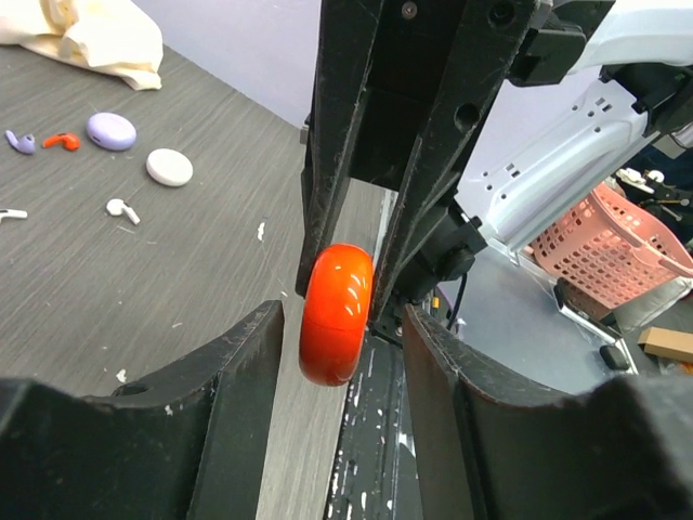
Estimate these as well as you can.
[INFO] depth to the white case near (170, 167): 47.5 centimeters
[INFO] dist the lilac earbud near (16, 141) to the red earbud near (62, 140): 3.8 centimeters
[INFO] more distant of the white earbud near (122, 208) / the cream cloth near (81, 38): the cream cloth
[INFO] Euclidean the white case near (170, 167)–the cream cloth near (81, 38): 19.0 centimeters
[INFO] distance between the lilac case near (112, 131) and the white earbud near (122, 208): 10.5 centimeters
